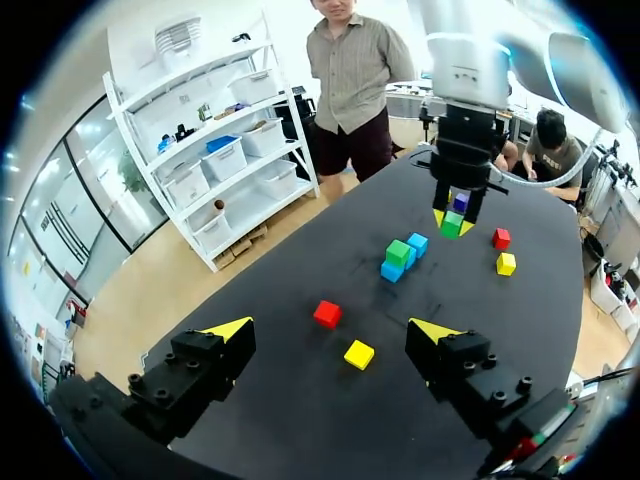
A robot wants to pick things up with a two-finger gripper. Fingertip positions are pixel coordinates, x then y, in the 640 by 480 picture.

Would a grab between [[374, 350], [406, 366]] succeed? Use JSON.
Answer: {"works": false, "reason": "finger_hits_object"}

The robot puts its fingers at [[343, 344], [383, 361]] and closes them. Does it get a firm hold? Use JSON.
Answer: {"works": true}

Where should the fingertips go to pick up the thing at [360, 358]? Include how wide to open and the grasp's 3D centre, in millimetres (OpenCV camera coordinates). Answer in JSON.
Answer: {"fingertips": [[345, 348], [376, 366]], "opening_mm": 54, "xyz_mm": [44, 161, 268]}

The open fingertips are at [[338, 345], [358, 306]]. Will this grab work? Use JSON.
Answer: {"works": false, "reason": "misses"}

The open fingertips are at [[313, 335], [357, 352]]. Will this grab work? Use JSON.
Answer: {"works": false, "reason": "misses"}

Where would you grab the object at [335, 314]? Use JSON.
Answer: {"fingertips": [[317, 335], [339, 299]]}

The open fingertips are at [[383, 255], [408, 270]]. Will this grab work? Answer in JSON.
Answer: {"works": true}

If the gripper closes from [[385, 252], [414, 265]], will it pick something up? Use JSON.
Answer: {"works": true}

